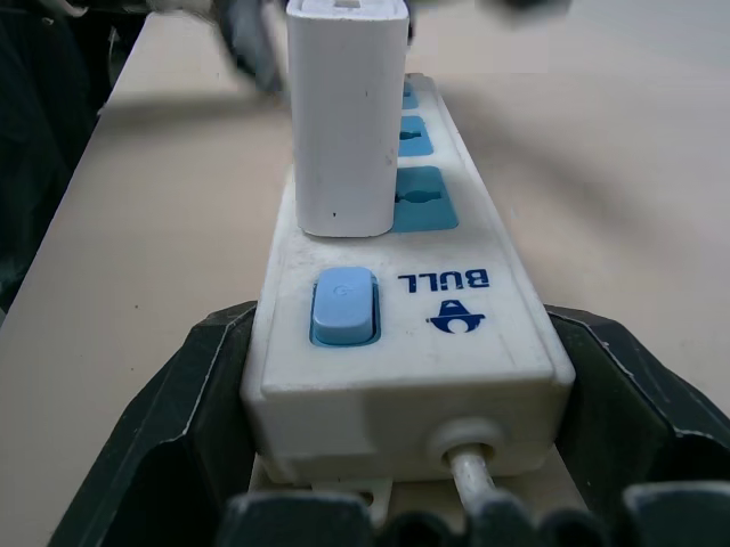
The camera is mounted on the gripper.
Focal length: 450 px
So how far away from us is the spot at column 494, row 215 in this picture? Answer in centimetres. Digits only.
10.4
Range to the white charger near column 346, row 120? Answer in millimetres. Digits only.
84
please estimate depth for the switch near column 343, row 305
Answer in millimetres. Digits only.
78
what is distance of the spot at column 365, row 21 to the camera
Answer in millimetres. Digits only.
74
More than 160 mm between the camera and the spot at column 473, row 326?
No.
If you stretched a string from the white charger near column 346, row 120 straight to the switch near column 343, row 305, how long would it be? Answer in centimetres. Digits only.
3.5
